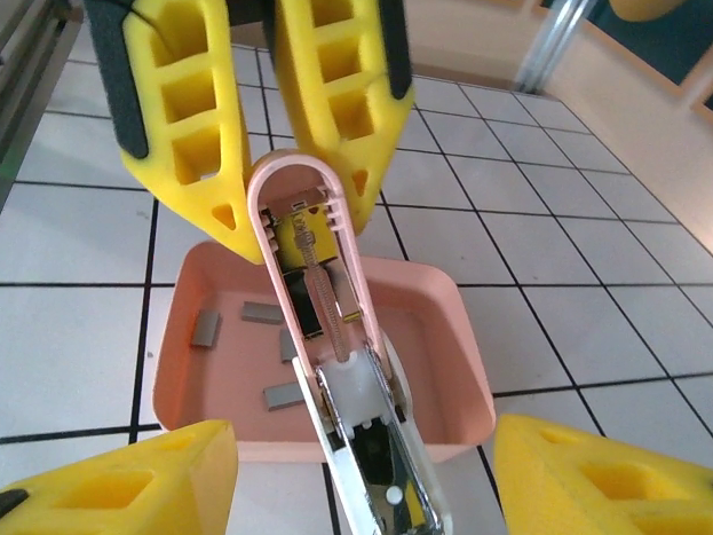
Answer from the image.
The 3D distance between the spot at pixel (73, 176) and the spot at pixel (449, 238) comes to 318 mm.
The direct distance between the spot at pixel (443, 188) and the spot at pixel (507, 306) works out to 156 mm.
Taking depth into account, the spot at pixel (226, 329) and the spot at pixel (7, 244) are 156 mm apart.
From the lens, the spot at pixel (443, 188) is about 477 mm away.
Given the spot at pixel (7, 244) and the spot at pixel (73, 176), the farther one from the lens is the spot at pixel (73, 176).
